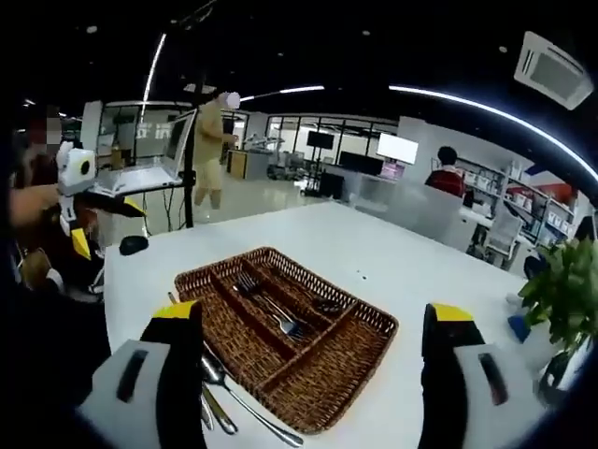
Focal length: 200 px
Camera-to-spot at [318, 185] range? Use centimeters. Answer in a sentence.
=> I'd estimate 498.9cm.
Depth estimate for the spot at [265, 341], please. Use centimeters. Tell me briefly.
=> Close to 26.5cm.
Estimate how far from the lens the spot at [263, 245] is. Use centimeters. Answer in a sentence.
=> It's about 58.2cm away.
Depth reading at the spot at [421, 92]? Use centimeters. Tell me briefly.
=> 262.3cm.
